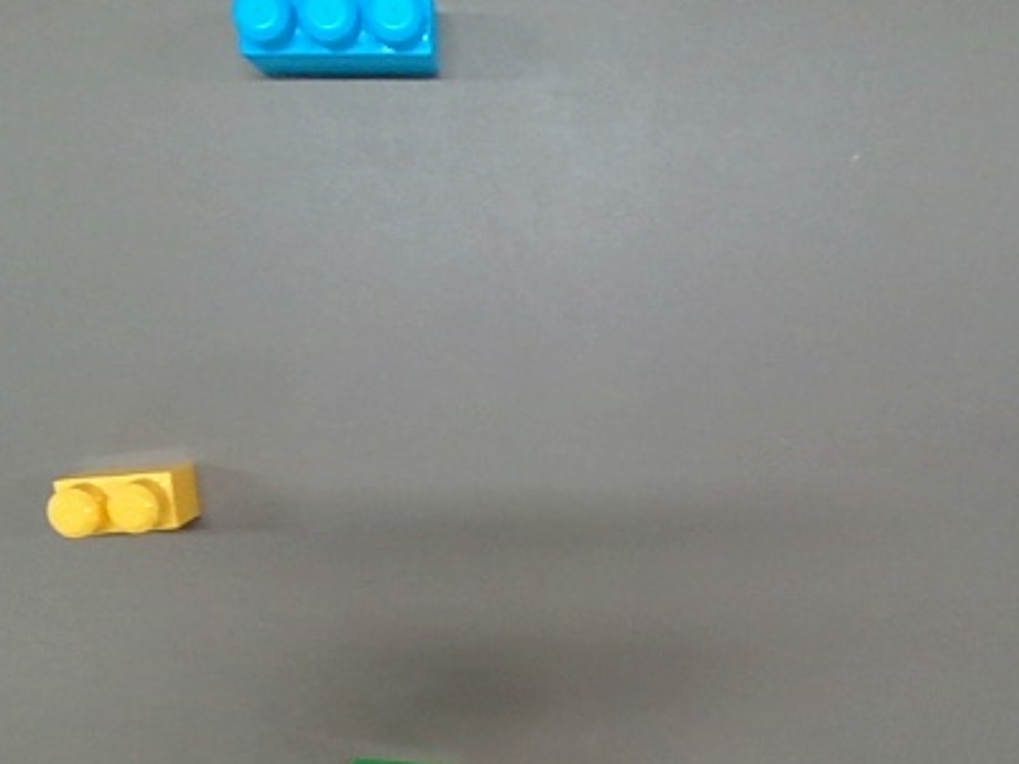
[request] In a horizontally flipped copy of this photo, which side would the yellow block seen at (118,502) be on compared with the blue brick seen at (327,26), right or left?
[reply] right
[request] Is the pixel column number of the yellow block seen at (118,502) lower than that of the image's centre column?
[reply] yes
